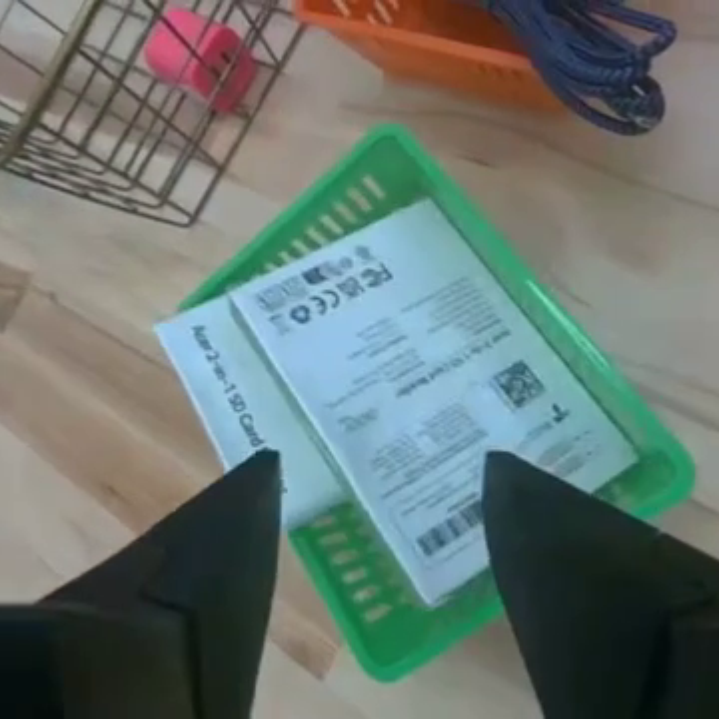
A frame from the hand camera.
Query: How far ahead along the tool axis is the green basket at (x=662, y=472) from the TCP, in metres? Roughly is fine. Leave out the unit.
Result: 0.07
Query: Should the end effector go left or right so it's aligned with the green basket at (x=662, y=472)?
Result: right
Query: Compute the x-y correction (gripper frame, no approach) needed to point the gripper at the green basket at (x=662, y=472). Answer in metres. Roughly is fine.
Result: 0.09 to the right and 0.04 down
